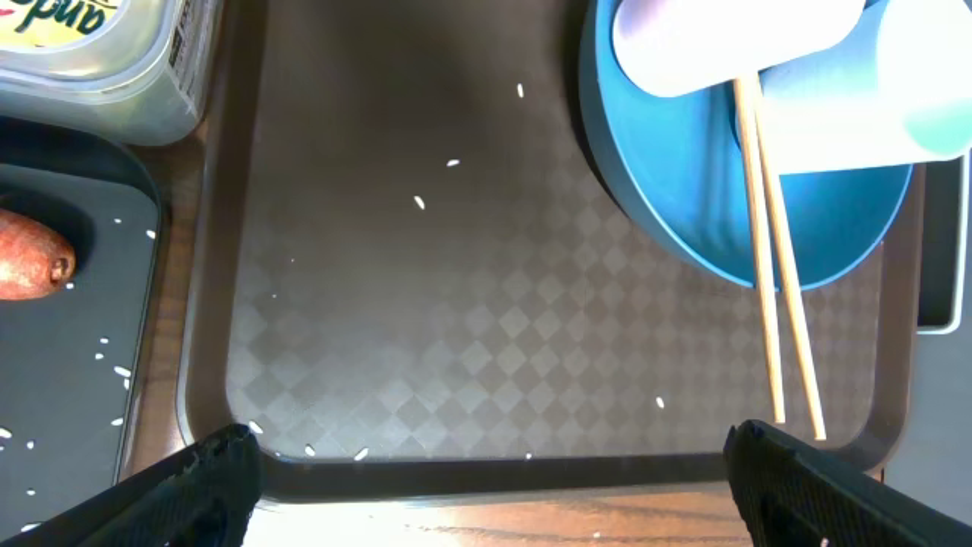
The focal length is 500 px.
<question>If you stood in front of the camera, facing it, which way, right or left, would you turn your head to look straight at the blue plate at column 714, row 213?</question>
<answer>left</answer>
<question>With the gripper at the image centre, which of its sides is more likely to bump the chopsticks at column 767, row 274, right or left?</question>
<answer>right</answer>
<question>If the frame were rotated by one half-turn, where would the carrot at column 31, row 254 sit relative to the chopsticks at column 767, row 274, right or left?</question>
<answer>right</answer>
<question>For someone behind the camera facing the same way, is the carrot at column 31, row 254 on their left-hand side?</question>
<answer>yes</answer>
